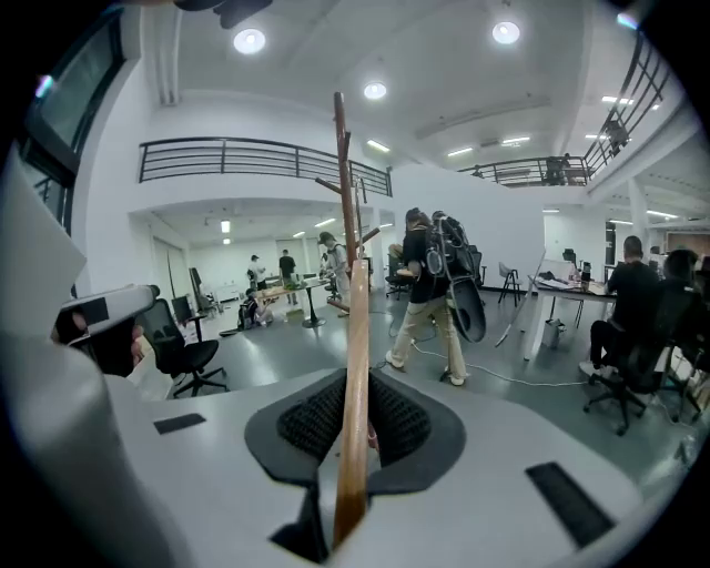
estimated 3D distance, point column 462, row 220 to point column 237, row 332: 5.73 m
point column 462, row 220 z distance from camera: 3.75 m
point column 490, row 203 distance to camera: 3.16 m
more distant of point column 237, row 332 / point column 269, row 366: Point column 237, row 332
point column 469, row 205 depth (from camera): 3.53 m
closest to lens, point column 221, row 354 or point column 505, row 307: Point column 221, row 354
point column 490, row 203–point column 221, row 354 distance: 6.14 m
